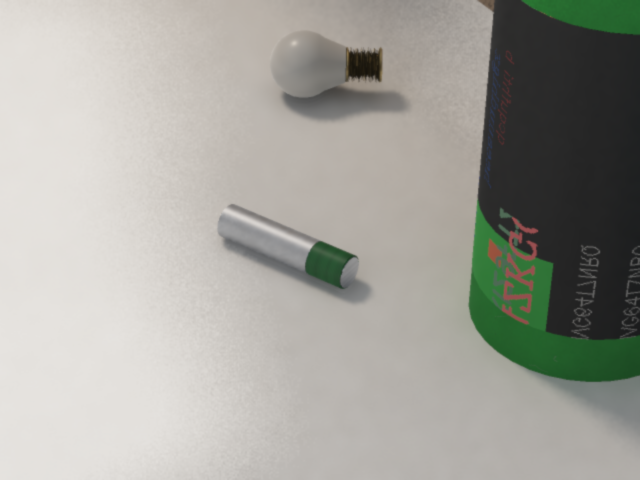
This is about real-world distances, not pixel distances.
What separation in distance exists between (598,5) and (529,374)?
11.7 centimetres

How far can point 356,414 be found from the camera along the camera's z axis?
1.780 ft

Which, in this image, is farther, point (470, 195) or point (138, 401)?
point (470, 195)

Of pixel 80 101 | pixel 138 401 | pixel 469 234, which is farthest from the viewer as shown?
pixel 80 101

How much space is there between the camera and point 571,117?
50.8 cm

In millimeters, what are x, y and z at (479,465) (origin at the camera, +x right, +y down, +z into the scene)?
(42, 59, 528)

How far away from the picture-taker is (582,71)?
49.9cm

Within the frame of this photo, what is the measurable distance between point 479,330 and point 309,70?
125 millimetres

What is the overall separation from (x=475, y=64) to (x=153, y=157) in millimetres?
121

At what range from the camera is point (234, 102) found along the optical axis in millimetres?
665

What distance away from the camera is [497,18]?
518 millimetres

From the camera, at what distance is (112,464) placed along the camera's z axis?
52.5 cm

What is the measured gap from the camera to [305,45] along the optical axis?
65.5cm

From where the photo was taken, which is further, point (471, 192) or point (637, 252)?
point (471, 192)

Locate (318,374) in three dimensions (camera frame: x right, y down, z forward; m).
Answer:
(0.000, 0.037, 0.555)

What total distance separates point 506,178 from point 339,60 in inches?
5.46

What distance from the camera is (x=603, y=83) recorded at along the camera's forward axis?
1.637 feet

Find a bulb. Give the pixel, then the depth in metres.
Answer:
[319,64], 0.655 metres
